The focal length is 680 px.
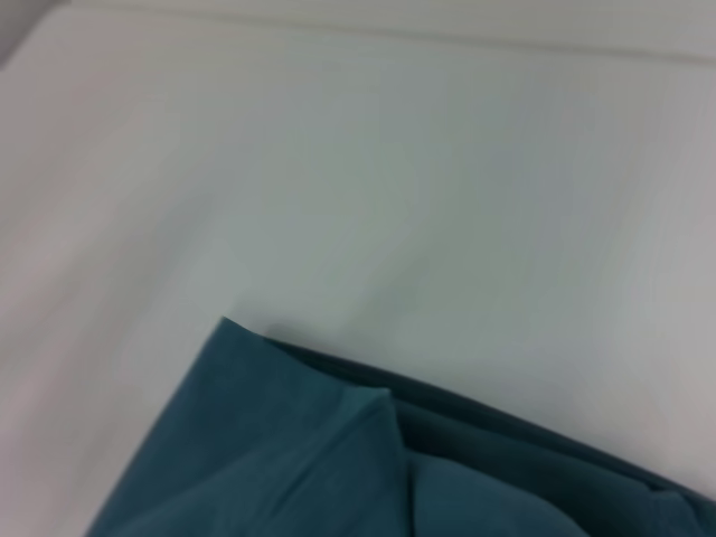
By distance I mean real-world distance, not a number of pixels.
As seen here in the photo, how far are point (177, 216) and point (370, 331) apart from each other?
0.19 metres

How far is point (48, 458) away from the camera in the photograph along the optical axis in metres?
0.42

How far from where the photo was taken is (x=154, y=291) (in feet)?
1.47

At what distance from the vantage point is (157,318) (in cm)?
43.5

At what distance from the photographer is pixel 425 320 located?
1.155 ft

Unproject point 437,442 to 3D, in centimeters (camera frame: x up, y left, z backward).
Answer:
(-7.7, -3.3, -30.6)

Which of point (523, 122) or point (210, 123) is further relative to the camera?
point (210, 123)

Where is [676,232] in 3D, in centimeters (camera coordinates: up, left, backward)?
(1.9, -14.7, -32.3)

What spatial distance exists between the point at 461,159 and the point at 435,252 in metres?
0.06

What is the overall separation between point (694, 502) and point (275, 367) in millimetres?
197

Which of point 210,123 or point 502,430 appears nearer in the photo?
point 502,430

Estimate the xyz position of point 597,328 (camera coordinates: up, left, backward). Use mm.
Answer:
(-26, -107, -313)

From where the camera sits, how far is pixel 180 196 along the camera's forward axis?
485 mm

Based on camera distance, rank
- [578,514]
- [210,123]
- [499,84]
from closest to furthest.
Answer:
[578,514]
[499,84]
[210,123]

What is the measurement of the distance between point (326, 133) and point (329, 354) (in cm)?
16.5

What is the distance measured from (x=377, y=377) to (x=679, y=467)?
137mm

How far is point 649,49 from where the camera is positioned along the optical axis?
0.38 meters

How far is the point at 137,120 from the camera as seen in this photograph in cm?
55.8

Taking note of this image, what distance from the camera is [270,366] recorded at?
0.35 meters

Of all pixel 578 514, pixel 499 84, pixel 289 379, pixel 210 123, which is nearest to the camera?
pixel 578 514

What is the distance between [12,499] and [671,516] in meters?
0.36

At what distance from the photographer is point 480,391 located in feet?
1.05
